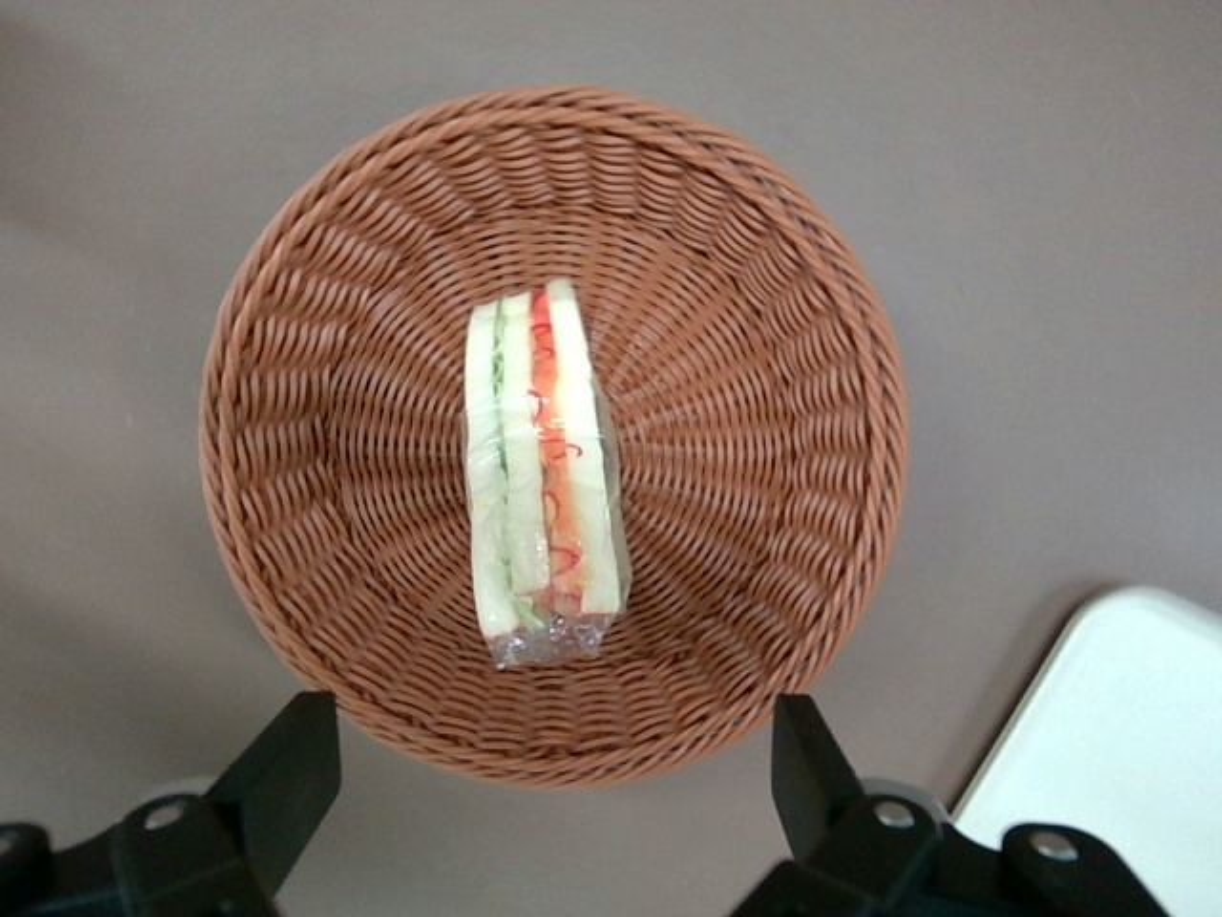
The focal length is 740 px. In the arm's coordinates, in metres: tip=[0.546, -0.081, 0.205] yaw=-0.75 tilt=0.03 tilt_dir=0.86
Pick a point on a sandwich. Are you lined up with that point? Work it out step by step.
Sandwich: pixel (545, 469)
Spot straight below the gripper: (577, 596)
Error right in the image ~ -0.011 m
Error up in the image ~ 0.039 m
Image right, in the arm's axes = (cos(yaw), sin(yaw)) = (cos(-0.75), sin(-0.75)) = (0.732, -0.682)
Image up, in the arm's axes = (-sin(yaw), cos(yaw)) = (0.682, 0.732)
Move = error right * image right + error up * image up = -0.011 * (0.732, -0.682) + 0.039 * (0.682, 0.732) = (0.019, 0.036) m
Goal = tip + move = (0.546, -0.081) + (0.019, 0.036) = (0.565, -0.045) m
Length of the move = sqrt(0.019**2 + 0.036**2) = 0.041 m
Lined up (within 0.02 m)? 0.041 >= 0.02, so no
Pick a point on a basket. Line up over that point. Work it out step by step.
Basket: pixel (346, 480)
Spot straight below the gripper: (577, 596)
Error right in the image ~ -0.114 m
Error up in the image ~ 0.022 m
Image right, in the arm's axes = (cos(yaw), sin(yaw)) = (cos(-0.75), sin(-0.75)) = (0.732, -0.682)
Image up, in the arm's axes = (-sin(yaw), cos(yaw)) = (0.682, 0.732)
Move = error right * image right + error up * image up = -0.114 * (0.732, -0.682) + 0.022 * (0.682, 0.732) = (-0.068, 0.094) m
Goal = tip + move = (0.546, -0.081) + (-0.068, 0.094) = (0.478, 0.013) m
Length of the move = sqrt((-0.068)**2 + 0.094**2) = 0.116 m
Lined up before moving (within 0.02 m)? 0.116 >= 0.02, so no
